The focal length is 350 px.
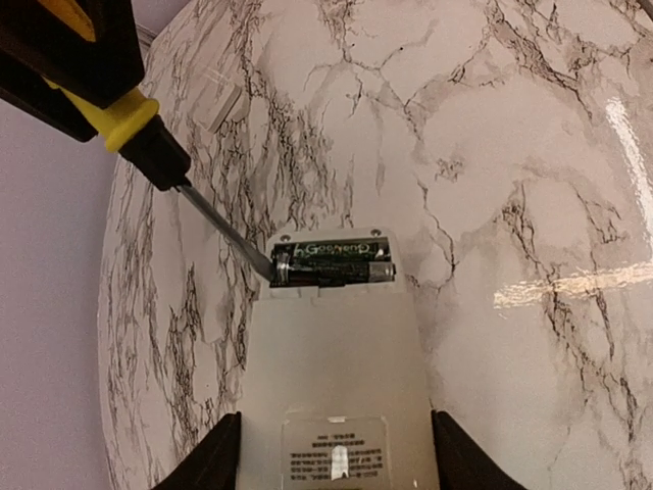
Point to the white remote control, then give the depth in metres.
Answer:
(333, 368), 0.096 metres

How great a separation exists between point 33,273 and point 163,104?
346mm

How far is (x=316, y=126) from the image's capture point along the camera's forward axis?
23.4 centimetres

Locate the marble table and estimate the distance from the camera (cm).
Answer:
(490, 153), 15.8 cm

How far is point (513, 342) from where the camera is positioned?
0.138 metres

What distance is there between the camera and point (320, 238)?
13.4 cm

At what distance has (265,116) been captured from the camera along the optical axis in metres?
0.273

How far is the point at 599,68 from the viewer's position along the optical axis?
0.124 meters

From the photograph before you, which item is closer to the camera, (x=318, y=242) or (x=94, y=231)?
(x=318, y=242)

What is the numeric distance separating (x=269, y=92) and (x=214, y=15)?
27.8cm

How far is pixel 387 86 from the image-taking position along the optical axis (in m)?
0.203

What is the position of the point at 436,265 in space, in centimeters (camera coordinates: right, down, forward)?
(5.2, 0.7, 16.7)

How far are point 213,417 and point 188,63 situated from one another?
45.4cm

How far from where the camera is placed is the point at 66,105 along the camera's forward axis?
0.069 metres

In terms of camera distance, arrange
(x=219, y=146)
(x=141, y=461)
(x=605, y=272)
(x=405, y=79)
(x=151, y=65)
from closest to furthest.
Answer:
(x=605, y=272), (x=405, y=79), (x=219, y=146), (x=141, y=461), (x=151, y=65)

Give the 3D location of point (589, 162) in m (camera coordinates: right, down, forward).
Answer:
(0.120, -0.042, 0.127)

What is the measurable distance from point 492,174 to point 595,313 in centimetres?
8.3

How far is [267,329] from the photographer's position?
106 millimetres

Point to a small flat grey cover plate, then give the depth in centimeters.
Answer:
[224, 105], 31.8 centimeters

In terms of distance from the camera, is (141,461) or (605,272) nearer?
(605,272)
